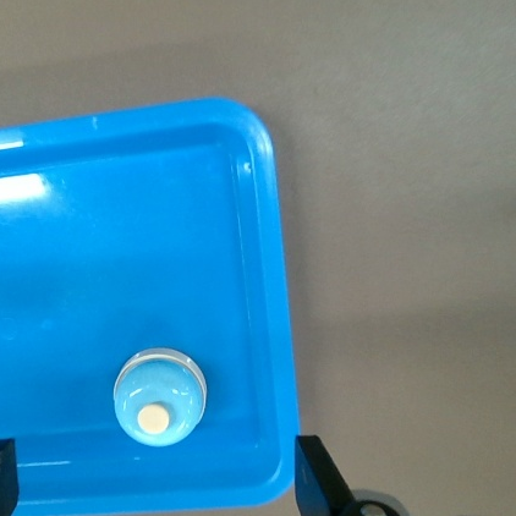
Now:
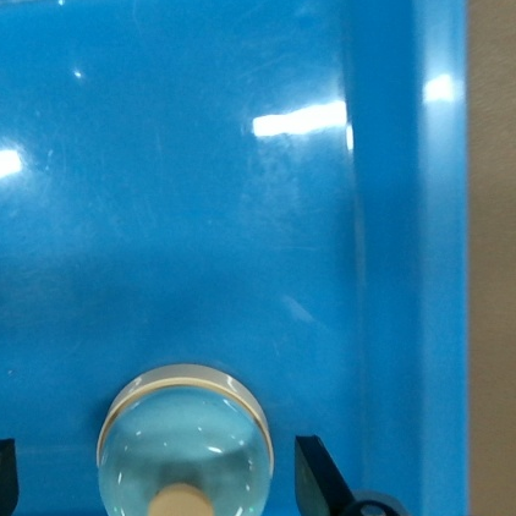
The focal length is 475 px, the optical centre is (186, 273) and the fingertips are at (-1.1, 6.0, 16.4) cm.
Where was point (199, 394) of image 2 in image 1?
[166, 362]
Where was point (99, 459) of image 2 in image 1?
[116, 398]
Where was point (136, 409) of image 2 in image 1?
[134, 370]
